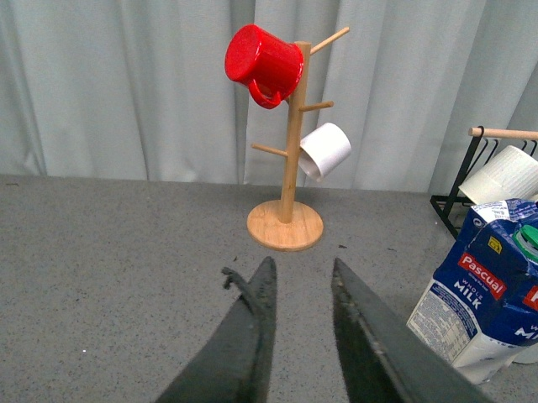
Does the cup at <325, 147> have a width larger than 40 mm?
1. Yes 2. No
1

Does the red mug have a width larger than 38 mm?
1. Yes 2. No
1

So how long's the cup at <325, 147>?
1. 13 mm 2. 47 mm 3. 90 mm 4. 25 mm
3

